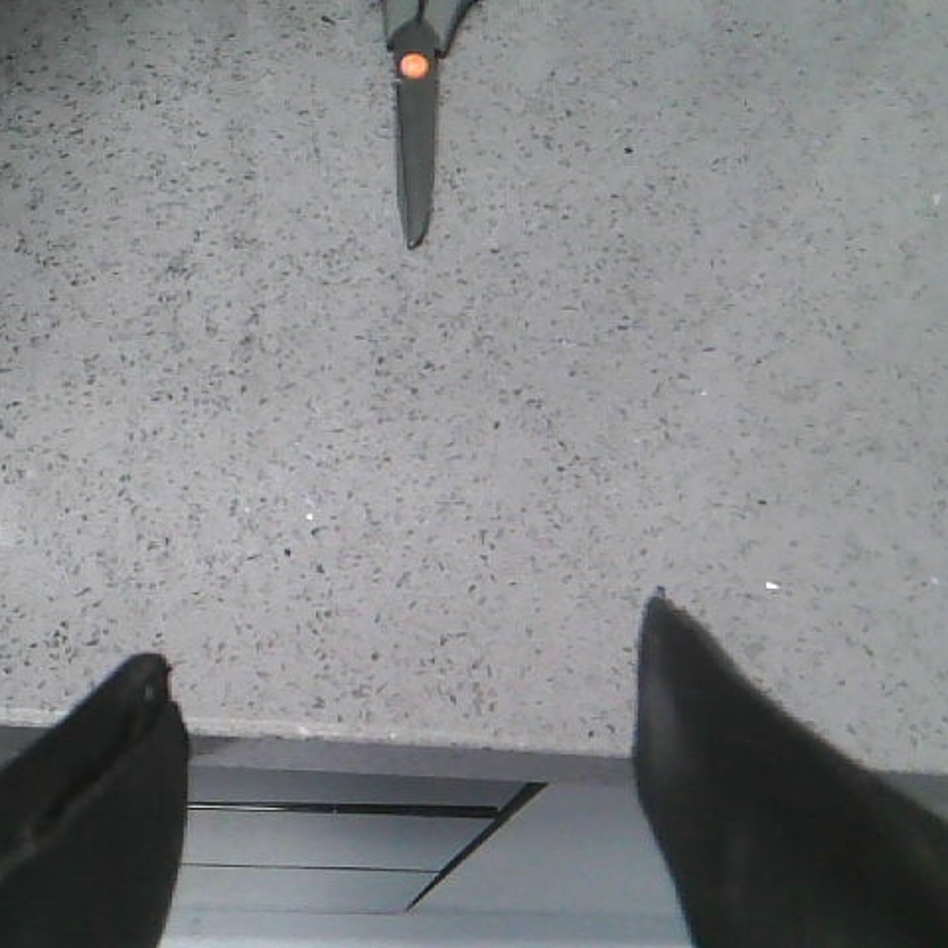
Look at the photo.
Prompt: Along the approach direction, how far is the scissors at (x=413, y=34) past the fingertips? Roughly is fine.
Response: Approximately 30 cm.

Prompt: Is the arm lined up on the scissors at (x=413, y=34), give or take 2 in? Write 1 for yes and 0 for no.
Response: 0

